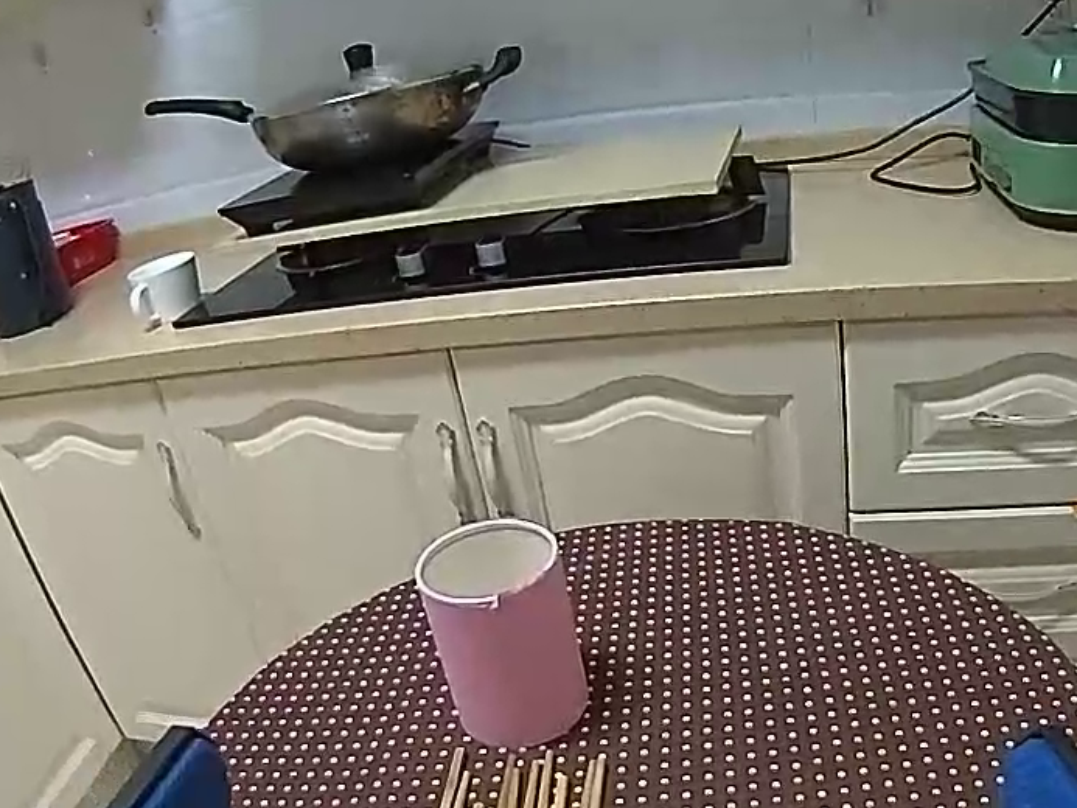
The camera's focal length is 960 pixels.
(1) Exchanging the white mug with the pink cup, does the pink cup travel toward the image's left or right side? Return JSON.
Solution: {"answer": "left"}
(2) Scanning sideways across the image, starting from which edge, left or right, would the white mug turn up sooner? Return JSON.
Solution: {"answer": "left"}
(3) A curtain is raised over the photo from its bottom edge. Which of the white mug or the pink cup gets covered first? Return JSON.
Solution: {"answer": "the pink cup"}
